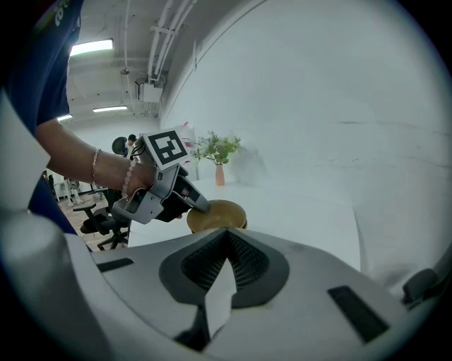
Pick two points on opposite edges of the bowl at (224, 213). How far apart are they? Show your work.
Real span ≈ 12.2 cm
Edges: (186, 218), (244, 212)
Span in pixels = √((244 - 186)² + (218 - 212)²) = 58 px
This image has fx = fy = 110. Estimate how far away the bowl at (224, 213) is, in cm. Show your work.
Distance from the camera = focal length × real span / span in pixels = 110 × 12.2 / 58 = 23.1 cm
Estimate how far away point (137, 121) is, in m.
3.746
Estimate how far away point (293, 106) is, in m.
0.367
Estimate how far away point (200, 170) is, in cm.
120.9
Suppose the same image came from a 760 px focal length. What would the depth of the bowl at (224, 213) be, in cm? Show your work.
Distance from the camera = focal length × real span / span in pixels = 760 × 12.2 / 58 = 159.9 cm
